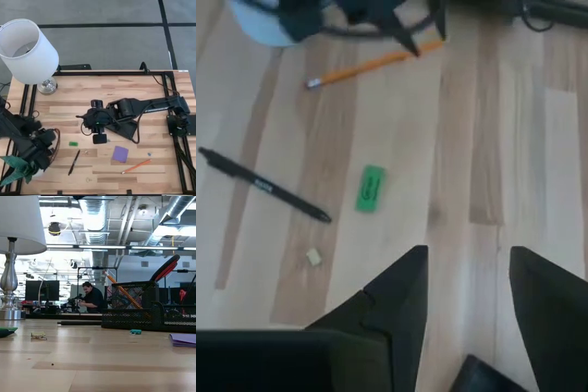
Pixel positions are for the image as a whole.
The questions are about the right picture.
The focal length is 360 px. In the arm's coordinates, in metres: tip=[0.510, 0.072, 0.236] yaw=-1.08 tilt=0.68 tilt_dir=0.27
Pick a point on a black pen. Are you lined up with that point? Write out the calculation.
Black pen: at (266, 187)
Going straight down, the gripper lands at: (402, 292)
Error right in the picture ≈ -0.137 m
Error up in the picture ≈ 0.097 m
Picture right, in the arm's axes = (cos(yaw), sin(yaw)) = (cos(-1.08), sin(-1.08)) = (0.471, -0.882)
Picture up, in the arm's axes = (-sin(yaw), cos(yaw)) = (0.882, 0.471)
Move = error right × picture right + error up × picture up = -0.137 × (0.471, -0.882) + 0.097 × (0.882, 0.471) = (0.021, 0.167) m
New position = tip + move = (0.510, 0.072) + (0.021, 0.167) = (0.531, 0.239) m
Length of the move = √(0.021² + 0.167²) = 0.168 m
Lined up (within 0.02 m)? 0.168 ≥ 0.02, so no
